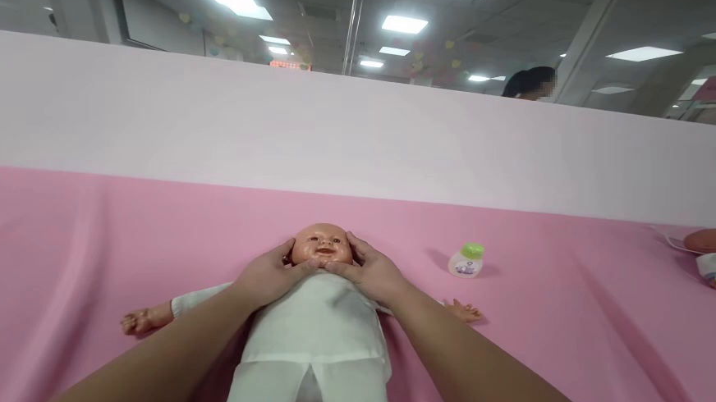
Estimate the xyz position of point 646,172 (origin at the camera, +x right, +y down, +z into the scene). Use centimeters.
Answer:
(112.3, -15.2, 105.4)

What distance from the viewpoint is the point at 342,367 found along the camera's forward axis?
0.279 meters

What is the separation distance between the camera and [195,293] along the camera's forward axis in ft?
1.231

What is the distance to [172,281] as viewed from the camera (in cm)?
43.6

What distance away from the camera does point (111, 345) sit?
32.2 cm

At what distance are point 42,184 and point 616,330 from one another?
4.817 feet

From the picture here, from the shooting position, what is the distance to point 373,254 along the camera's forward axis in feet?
1.397

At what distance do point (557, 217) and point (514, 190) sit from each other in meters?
0.201

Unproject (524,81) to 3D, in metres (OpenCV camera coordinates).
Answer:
(0.994, -0.949, 1.555)

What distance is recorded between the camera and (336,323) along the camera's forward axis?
32.3cm

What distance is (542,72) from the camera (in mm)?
1509

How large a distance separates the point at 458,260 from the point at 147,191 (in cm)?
89.8

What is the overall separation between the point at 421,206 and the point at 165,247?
25.61 inches

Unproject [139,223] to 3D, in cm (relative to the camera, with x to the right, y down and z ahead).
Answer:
(-50.2, 6.7, 59.2)

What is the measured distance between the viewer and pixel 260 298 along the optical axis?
0.339 metres

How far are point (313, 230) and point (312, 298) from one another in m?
0.154

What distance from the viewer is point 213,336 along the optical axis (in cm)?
28.9

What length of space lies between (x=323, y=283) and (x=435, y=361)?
0.179 metres
